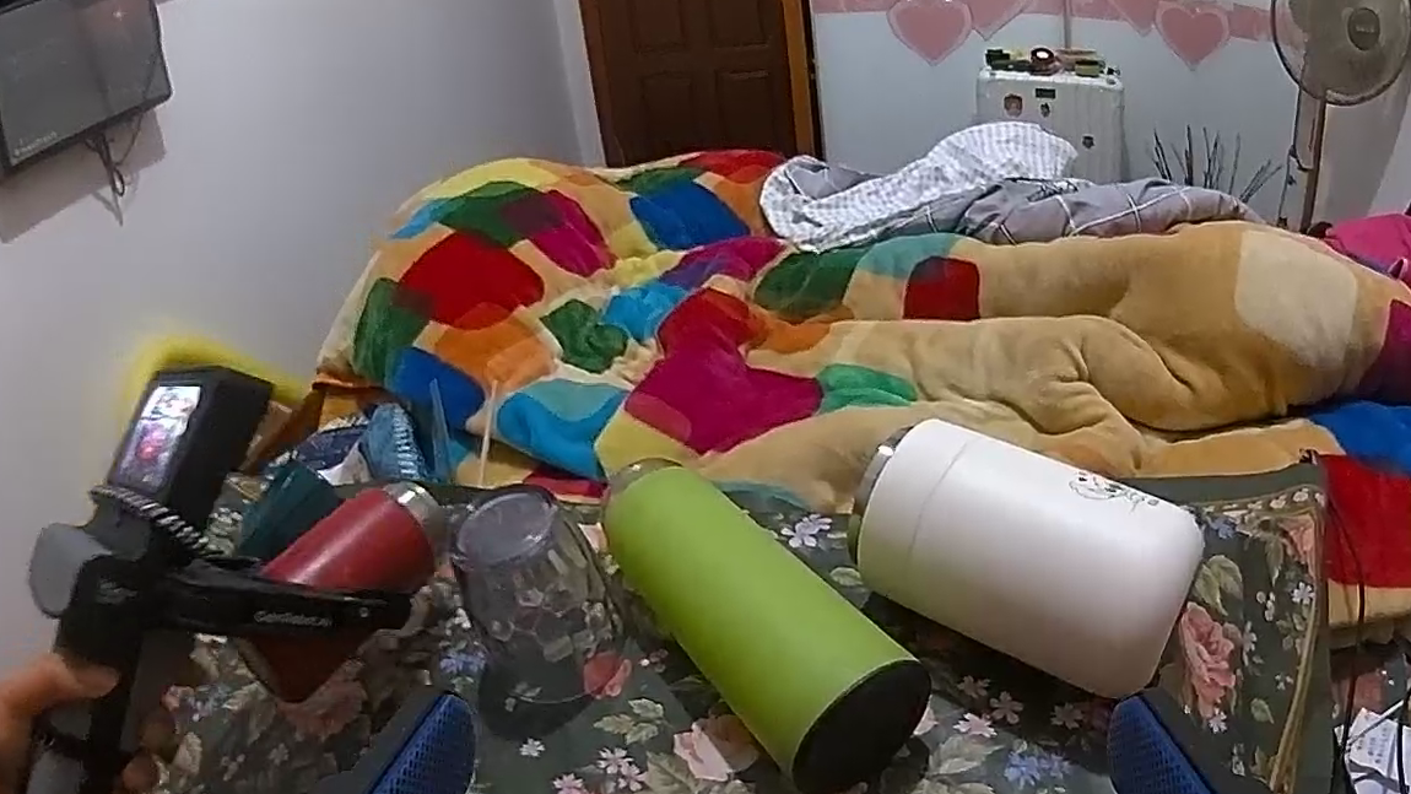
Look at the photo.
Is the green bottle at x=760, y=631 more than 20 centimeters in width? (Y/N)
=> N
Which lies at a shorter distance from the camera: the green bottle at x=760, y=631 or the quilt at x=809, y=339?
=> the green bottle
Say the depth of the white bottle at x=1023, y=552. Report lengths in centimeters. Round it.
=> 28 centimeters
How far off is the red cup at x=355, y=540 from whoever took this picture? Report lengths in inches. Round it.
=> 13 inches
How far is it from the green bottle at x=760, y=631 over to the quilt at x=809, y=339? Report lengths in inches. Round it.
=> 20 inches
